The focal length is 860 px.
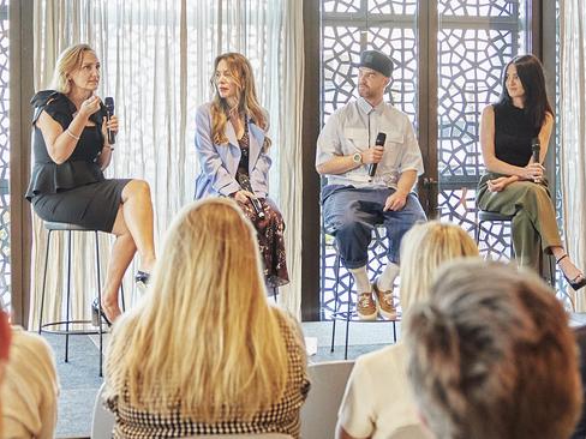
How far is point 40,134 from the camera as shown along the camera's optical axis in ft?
12.4

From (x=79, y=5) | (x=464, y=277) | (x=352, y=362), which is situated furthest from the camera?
(x=79, y=5)

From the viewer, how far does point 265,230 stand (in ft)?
13.2

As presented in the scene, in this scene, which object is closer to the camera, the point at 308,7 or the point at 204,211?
the point at 204,211

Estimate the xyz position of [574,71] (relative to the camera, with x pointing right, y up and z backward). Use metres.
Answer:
(1.68, 0.89, -5.21)

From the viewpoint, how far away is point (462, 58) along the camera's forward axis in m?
5.26

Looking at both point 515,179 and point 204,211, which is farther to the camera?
point 515,179

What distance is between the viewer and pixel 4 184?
185 inches

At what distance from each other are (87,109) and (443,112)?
2.40 m

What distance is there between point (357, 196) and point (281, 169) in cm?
84

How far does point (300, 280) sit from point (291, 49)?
1312mm

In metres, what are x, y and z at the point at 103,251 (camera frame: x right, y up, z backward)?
(-1.03, -0.17, -4.68)

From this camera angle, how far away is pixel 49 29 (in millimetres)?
4609

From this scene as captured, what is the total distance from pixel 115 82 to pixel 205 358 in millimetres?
3277

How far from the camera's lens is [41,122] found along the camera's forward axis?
3.71m

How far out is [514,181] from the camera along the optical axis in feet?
14.0

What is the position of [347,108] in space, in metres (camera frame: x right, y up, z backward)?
(0.28, 0.57, -4.46)

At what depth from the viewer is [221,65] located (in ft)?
13.4

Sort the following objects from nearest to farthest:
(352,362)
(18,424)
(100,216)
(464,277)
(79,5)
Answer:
1. (464,277)
2. (18,424)
3. (352,362)
4. (100,216)
5. (79,5)

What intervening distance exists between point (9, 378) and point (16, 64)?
10.9 feet

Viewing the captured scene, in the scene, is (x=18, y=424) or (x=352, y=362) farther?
(x=352, y=362)

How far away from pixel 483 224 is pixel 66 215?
2736 millimetres

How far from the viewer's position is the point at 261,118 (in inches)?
164
